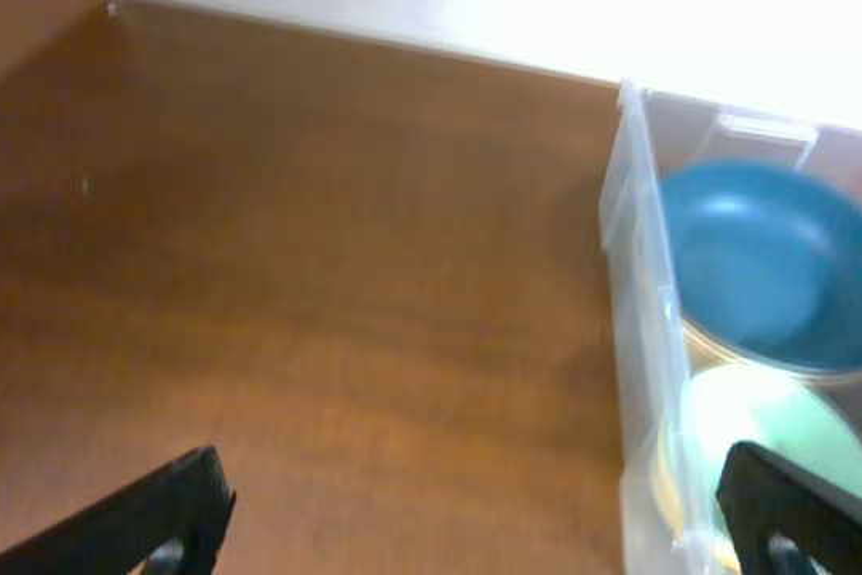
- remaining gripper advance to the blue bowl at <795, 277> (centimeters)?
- ~32.8 cm
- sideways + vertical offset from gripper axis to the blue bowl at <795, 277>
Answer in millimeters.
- 268 mm right, then 112 mm down
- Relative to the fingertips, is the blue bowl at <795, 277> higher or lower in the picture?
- higher
